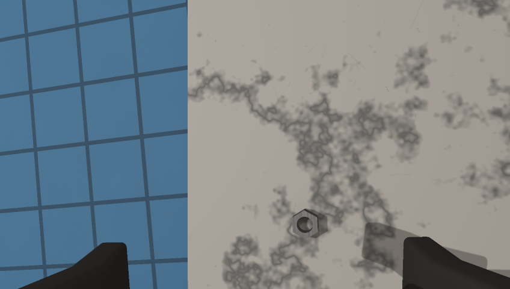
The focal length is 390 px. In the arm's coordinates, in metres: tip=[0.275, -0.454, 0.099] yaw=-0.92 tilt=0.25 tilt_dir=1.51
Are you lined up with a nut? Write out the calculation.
Nut: pixel (302, 232)
Where the gripper would land: (297, 215)
Gap right in the picture ≈ 0.004 m
Gap up in the picture ≈ -0.010 m
Picture right, in the arm's axes = (cos(yaw), sin(yaw)) = (cos(-0.92), sin(-0.92)) = (0.606, -0.796)
Picture up, in the arm's axes = (-sin(yaw), cos(yaw)) = (0.796, 0.606)
Move = gap right × picture right + gap up × picture up = 0.004 × (0.606, -0.796) + (-0.010) × (0.796, 0.606) = (-0.006, -0.009) m
New position = tip + move = (0.275, -0.454) + (-0.006, -0.009) = (0.269, -0.463) m
Distance to move = √((-0.006)² + (-0.009)²) = 0.011 m
Lined up (within 0.02 m)? 0.011 < 0.02, so yes
